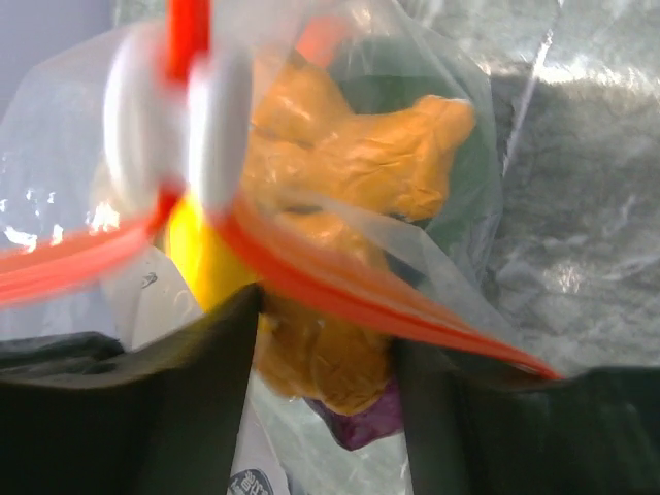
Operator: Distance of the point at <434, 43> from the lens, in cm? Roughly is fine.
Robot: Approximately 21 cm
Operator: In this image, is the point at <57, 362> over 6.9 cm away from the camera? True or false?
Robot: True
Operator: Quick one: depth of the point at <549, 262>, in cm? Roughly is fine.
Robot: Approximately 19 cm
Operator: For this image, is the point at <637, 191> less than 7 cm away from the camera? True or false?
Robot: False
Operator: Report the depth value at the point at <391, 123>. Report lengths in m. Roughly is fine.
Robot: Approximately 0.14 m
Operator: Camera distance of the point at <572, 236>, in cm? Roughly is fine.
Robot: Approximately 18 cm
